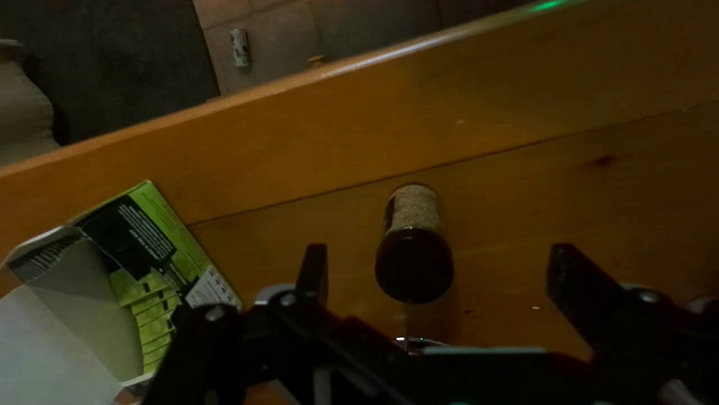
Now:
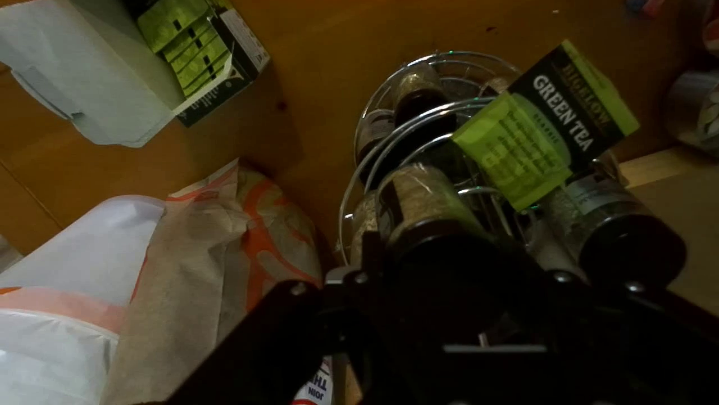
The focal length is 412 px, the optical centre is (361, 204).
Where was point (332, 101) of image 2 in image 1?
hidden
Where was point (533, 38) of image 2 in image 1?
[511, 326]
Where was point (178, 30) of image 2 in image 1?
[147, 292]
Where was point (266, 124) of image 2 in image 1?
hidden
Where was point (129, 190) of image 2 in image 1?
hidden
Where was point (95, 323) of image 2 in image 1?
out of view
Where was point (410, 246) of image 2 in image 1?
moved
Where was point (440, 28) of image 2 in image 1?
[416, 304]
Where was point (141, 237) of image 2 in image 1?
out of view
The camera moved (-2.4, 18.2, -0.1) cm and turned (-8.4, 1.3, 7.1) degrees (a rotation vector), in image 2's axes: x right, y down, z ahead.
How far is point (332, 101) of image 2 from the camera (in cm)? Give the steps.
In image 1: hidden, so can't triangulate
Estimated depth ≈ 40.0 cm
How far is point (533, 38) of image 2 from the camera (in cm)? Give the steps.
In image 1: (511, 326)
Lens distortion: small
Corrected for the turn = (511, 326) rotated by (8.4, -1.3, -7.1) degrees = (506, 244)
Shift in y = 244 − 38 = 206 px
Pixels from centre = 244 − 204 = 40 px
Depth = (focal length × move down − pixels from centre × move ahead) ÷ shift = (412 × 18.2 − 40 × (-0.1)) ÷ 206 = (7498.4 − (-4)) ÷ 206 = 7502.4 ÷ 206 = 36.4 cm
